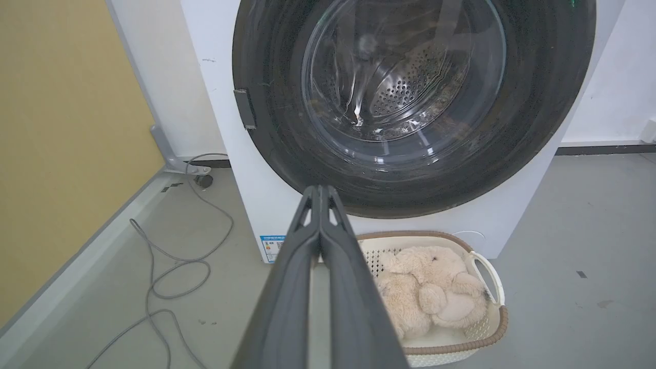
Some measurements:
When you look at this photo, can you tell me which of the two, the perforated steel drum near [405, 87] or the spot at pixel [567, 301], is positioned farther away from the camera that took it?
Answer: The spot at pixel [567, 301].
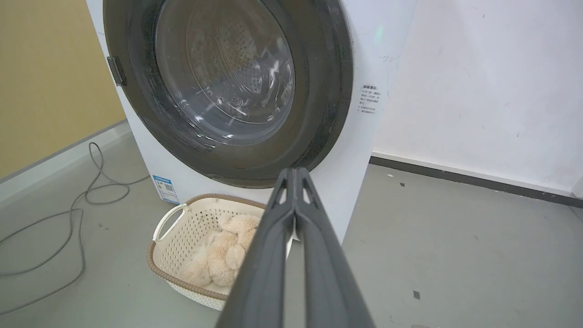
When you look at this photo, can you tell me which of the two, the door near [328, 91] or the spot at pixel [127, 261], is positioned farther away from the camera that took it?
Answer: The spot at pixel [127, 261].
